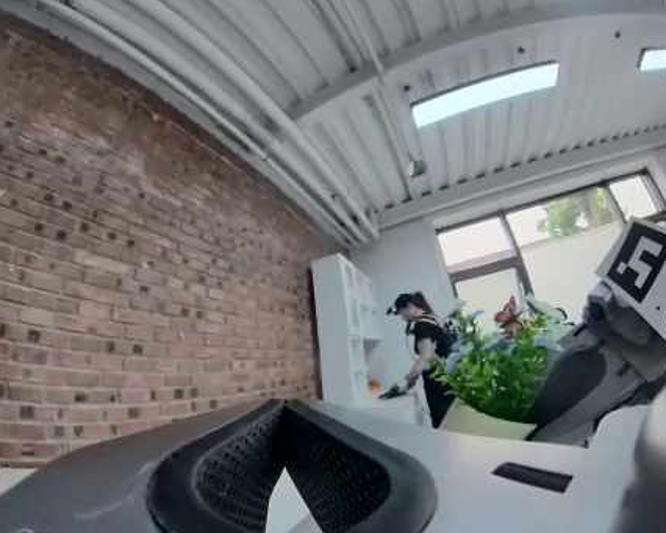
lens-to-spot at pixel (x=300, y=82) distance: 1.45m
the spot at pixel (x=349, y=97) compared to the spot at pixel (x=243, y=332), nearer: The spot at pixel (x=243, y=332)
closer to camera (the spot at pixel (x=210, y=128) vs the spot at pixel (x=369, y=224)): The spot at pixel (x=210, y=128)
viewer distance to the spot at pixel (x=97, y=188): 0.61m
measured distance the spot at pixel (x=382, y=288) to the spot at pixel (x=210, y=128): 2.34m
